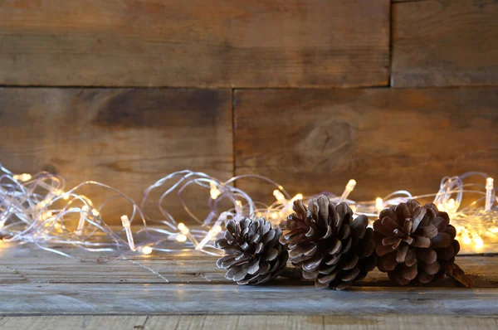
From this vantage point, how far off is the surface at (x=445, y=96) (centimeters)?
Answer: The picture puts the surface at (x=445, y=96) at a depth of 66.3cm.
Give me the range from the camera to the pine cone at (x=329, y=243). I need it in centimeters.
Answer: The estimated depth of the pine cone at (x=329, y=243) from the camera is 50.5cm.
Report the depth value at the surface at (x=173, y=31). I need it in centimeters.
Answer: The scene depth at the surface at (x=173, y=31) is 66.4cm.
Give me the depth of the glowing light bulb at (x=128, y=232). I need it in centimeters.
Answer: The camera is separated from the glowing light bulb at (x=128, y=232) by 60.9cm.
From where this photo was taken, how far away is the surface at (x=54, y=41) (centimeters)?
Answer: The surface at (x=54, y=41) appears at a camera distance of 66.8cm.
